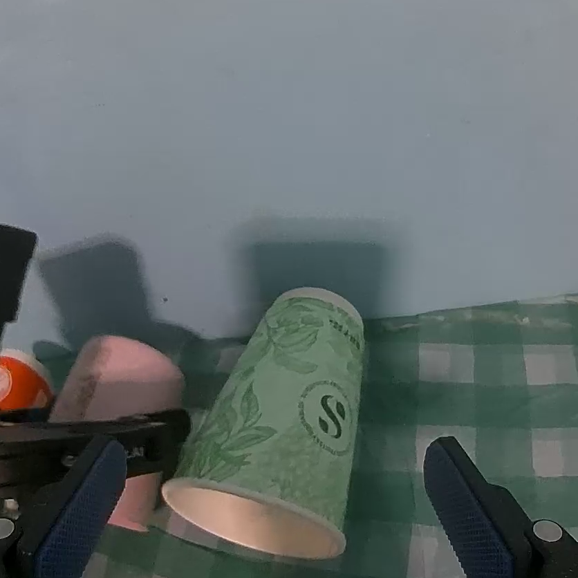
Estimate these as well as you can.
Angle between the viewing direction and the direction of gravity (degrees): 47
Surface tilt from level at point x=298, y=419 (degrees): 39
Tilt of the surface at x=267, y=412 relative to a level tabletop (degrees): 20
